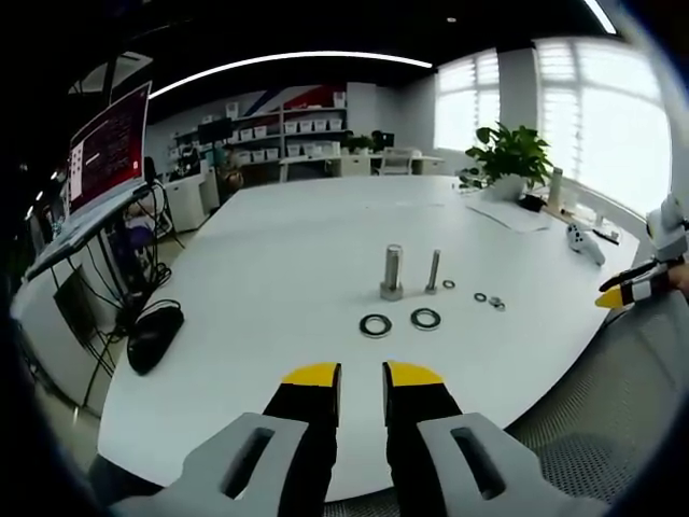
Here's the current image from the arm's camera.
the surface at (197, 209) observed depth:
2.792 meters.
camera proximity the surface at (537, 181) vs the surface at (291, 227):
The surface at (291, 227).
the surface at (301, 91) camera range:
4.114 meters.
more distant: the surface at (300, 124) or the surface at (551, 287):
The surface at (300, 124).
true distance the surface at (300, 124) to the surface at (537, 181):
5.032 meters.
the surface at (291, 227) distance from the surface at (301, 91):
5.455 meters.
